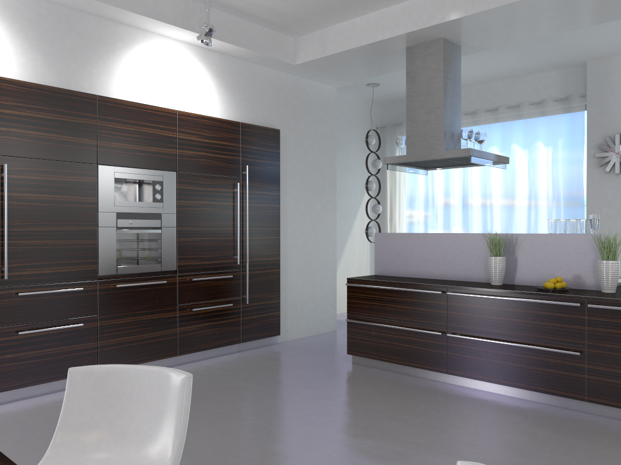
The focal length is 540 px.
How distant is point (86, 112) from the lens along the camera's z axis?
456cm

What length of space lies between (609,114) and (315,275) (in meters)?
4.21

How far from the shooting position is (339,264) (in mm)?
8519

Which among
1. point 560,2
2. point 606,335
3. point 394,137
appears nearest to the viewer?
point 606,335

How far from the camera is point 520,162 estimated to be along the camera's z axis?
760 centimetres

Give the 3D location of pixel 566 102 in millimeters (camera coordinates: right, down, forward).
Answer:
(3423, -1750, 7202)

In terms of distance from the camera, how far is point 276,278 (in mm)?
6219

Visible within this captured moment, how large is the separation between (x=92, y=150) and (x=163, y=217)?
2.93 feet

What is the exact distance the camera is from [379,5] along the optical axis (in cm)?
520

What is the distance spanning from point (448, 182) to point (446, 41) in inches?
133

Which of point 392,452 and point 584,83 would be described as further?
point 584,83

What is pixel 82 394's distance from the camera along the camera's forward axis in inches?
81.8

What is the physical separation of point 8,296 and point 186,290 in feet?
5.31

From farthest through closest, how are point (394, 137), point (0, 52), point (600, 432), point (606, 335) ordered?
point (394, 137), point (0, 52), point (606, 335), point (600, 432)

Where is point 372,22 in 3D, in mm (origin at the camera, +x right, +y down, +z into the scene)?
(614, -2095, 5362)

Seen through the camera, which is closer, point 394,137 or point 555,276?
point 555,276

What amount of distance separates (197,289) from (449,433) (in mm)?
2874

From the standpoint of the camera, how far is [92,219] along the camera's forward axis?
15.1 ft

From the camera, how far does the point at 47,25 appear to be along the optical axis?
14.4 ft

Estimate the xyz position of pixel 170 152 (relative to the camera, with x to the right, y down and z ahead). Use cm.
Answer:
(-134, -77, 517)

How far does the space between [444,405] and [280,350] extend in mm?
2268

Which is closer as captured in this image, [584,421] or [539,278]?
[584,421]

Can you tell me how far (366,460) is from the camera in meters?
3.11
